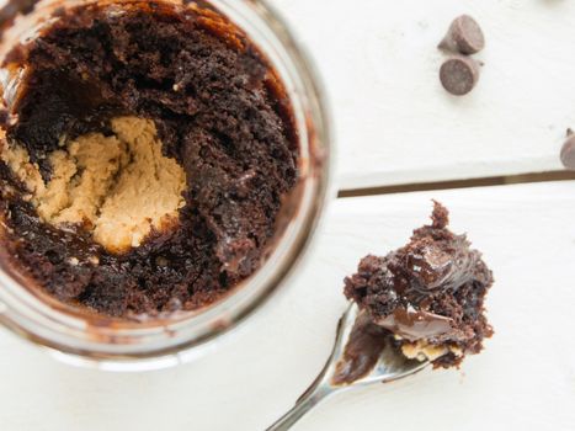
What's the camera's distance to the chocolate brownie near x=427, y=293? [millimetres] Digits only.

286

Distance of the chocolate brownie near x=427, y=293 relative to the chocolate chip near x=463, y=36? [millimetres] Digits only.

66

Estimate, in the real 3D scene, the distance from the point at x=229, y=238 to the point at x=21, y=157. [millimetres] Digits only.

51

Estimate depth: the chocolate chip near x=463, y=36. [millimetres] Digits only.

304

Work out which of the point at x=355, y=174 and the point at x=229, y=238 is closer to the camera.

point at x=229, y=238

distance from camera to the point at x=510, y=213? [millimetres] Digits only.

314

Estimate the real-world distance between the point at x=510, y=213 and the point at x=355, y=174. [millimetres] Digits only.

41

